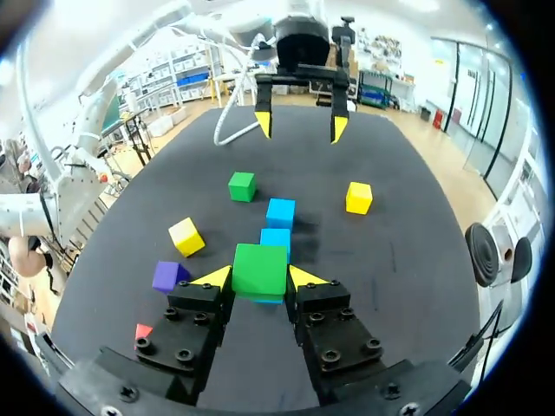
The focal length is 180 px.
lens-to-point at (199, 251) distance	20.9 cm.
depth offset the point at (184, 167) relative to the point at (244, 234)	12.0 cm.
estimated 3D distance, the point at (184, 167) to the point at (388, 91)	440.5 cm.
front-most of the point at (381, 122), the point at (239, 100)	The point at (381, 122).
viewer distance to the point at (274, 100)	312.0 cm.
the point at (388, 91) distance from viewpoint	278.7 cm.
